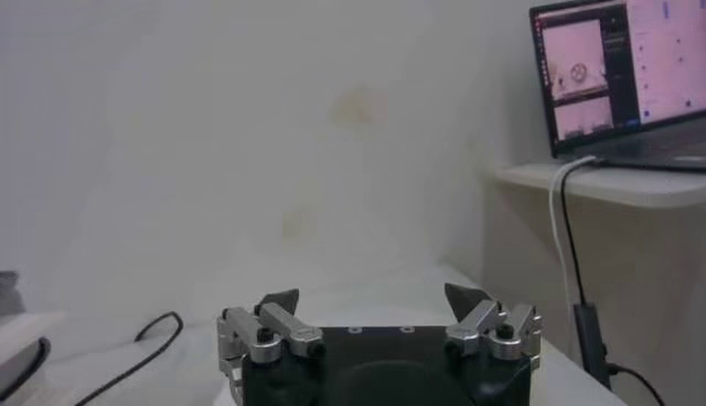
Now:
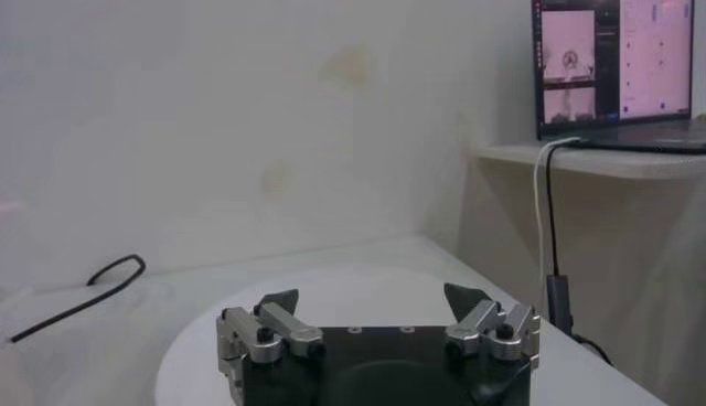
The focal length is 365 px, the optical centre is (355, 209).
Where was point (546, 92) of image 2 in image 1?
[557, 108]
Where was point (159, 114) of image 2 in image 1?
[183, 178]
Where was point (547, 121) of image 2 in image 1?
[561, 138]
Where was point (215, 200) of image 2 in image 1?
[242, 251]
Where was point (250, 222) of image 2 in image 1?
[277, 268]
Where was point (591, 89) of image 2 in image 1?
[605, 99]
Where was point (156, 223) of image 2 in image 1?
[190, 279]
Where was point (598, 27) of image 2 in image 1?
[605, 35]
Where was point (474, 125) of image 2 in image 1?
[487, 148]
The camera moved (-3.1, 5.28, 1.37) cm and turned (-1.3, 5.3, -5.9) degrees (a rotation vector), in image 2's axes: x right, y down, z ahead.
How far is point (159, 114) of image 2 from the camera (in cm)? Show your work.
Same point in image 1: (183, 178)
Lens distortion: small
Corrected for the turn = (183, 178) rotated by (1.3, -5.3, 5.9) degrees = (144, 148)
Parallax in y = 148 - 114 = 34 px
Pixels from centre = 148 - 209 = -61 px
Depth = (focal length * move down - pixels from centre * move ahead) / parallax = (365 * 5.28 - (-61) * 1.37) / 34 = (1927.2 - (-83.57)) / 34 = 2010.77 / 34 = 59.1 cm
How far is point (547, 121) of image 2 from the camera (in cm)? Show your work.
Same point in image 1: (561, 138)
Lens distortion: small
Corrected for the turn = (561, 138) rotated by (1.3, -5.3, 5.9) degrees = (526, 152)
Parallax in y = 152 - 121 = 31 px
Pixels from centre = 152 - 209 = -57 px
Depth = (focal length * move down - pixels from centre * move ahead) / parallax = (365 * 5.28 - (-57) * 1.37) / 31 = (1927.2 - (-78.09)) / 31 = 2005.29 / 31 = 64.7 cm
